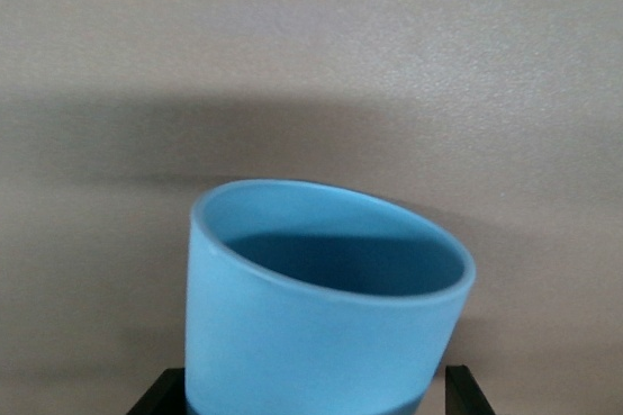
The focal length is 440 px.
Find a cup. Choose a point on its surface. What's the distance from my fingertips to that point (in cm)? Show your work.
Where the fingertips would meet: at (318, 375), depth ≈ 16.4 cm
Cup: at (327, 292), depth ≈ 9.4 cm
Forward = object depth - fingertip depth = 9.4 - 16.4 = -7.0 cm
Right of the fingertips ≈ 0.7 cm
Down from the fingertips ≈ -4.3 cm
Total distance = sqrt(forward^2 + right^2 + down^2) = sqrt((-7.0)^2 + 0.7^2 + (-4.3)^2) = 8.2 cm
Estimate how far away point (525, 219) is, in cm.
15.2
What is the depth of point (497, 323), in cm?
16.2
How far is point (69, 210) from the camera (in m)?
0.147
